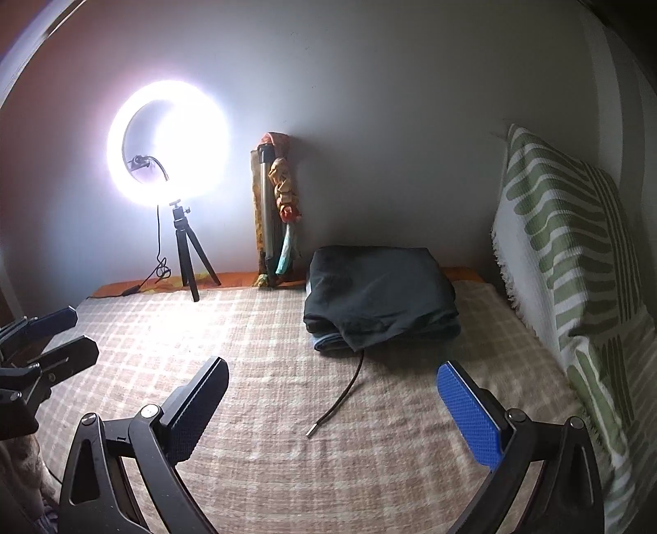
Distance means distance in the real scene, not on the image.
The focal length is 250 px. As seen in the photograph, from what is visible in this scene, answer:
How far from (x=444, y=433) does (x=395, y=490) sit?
3.78 inches

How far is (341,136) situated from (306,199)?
0.500 feet

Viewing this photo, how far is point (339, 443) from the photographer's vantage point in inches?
9.81

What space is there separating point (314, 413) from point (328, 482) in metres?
0.093

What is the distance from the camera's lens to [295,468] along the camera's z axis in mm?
220

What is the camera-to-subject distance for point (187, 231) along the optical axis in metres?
0.464

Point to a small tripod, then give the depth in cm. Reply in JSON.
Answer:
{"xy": [180, 222], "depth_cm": 44.7}

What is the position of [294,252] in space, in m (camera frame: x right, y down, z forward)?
(-0.073, -0.053, 0.507)

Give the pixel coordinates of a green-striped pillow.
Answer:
(566, 246)

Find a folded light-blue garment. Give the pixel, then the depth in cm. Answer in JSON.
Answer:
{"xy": [328, 343], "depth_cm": 36.0}

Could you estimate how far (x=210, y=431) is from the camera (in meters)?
0.249

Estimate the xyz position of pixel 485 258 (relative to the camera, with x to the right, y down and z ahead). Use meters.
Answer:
(0.433, -0.057, 0.615)

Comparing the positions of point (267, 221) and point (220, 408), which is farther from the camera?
point (267, 221)

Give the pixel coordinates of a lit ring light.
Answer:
[168,139]

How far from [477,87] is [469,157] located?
0.600 feet

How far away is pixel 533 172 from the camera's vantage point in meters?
0.385

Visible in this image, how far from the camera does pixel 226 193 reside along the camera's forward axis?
0.491m

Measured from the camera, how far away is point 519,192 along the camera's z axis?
16.54 inches

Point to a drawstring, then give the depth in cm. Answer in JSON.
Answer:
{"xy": [340, 398], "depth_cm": 30.1}

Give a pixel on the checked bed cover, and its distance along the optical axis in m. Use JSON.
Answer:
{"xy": [328, 472], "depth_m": 0.217}

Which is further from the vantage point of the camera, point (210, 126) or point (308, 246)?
point (308, 246)

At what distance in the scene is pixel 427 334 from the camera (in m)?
0.371

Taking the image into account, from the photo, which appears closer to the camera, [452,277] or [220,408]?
[220,408]
